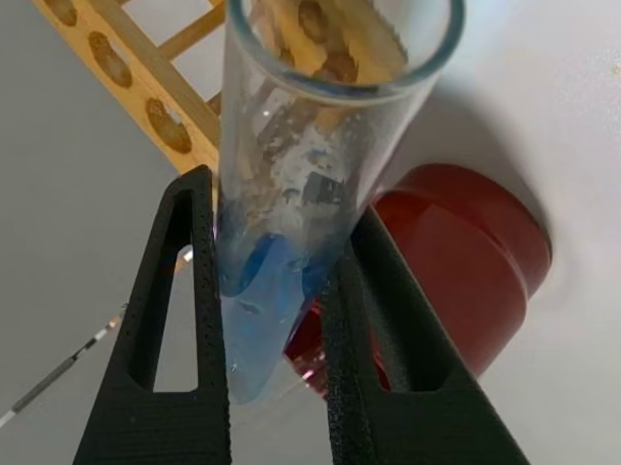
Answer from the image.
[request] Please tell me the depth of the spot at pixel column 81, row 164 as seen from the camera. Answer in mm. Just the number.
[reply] 406
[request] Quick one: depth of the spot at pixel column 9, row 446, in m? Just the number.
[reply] 0.363
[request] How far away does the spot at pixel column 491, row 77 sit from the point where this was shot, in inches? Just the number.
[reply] 9.1
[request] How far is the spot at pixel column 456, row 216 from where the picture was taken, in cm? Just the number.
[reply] 25.3
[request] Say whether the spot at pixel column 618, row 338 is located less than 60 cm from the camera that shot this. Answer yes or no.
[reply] Yes.
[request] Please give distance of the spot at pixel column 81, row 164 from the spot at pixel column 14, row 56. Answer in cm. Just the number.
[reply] 8.4
